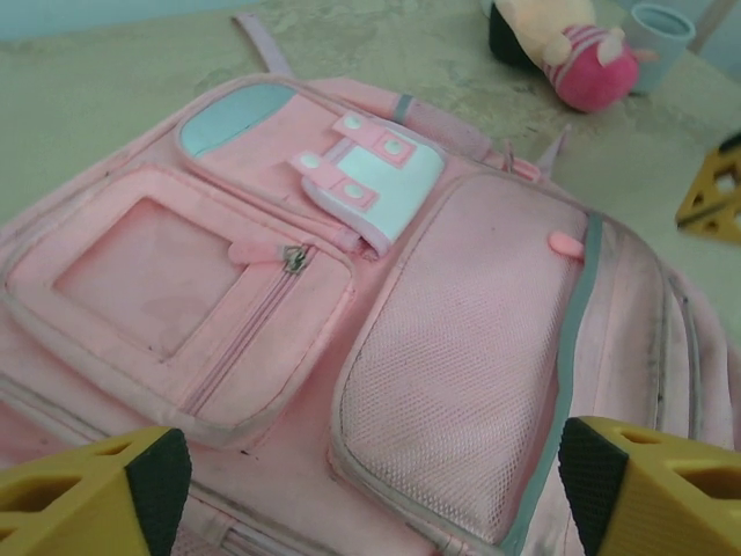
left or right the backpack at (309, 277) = left
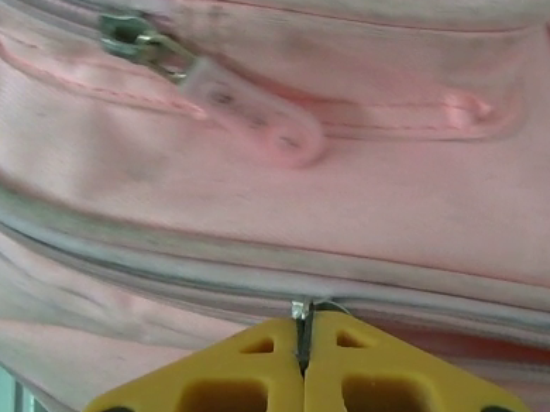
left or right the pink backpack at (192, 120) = left
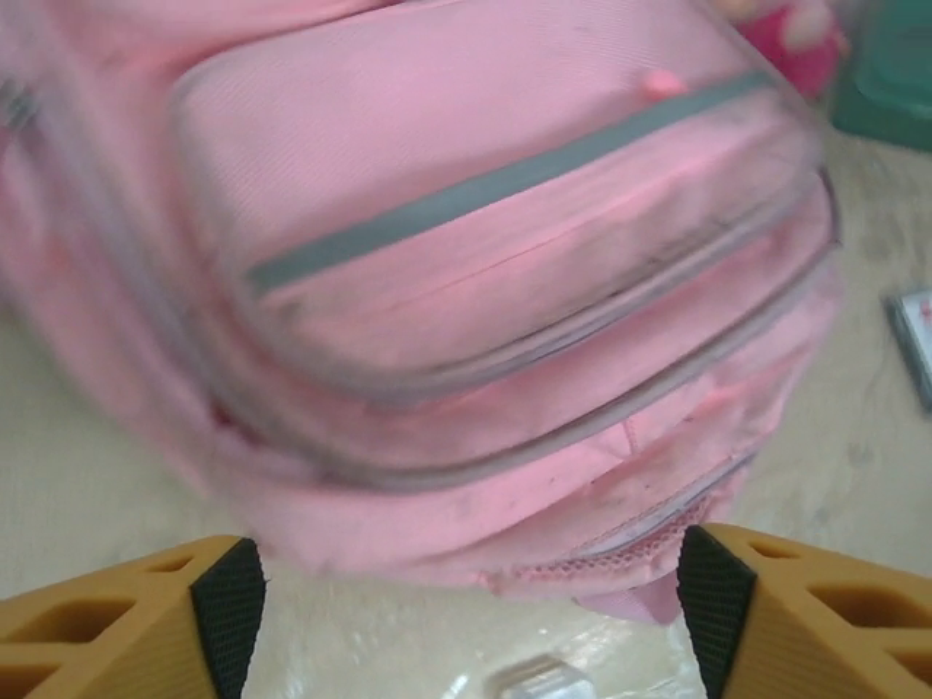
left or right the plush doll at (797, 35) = right
